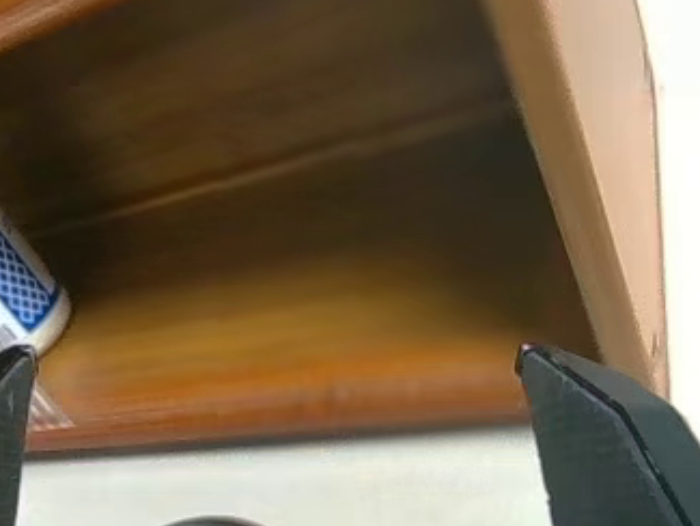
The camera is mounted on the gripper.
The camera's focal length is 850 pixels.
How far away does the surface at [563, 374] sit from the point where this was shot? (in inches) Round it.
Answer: 4 inches.
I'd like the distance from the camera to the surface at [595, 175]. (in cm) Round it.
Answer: 20 centimeters.
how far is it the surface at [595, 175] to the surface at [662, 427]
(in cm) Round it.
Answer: 12 centimeters.
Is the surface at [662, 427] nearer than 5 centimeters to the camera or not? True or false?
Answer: False.
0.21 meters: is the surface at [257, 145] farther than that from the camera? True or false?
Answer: True.
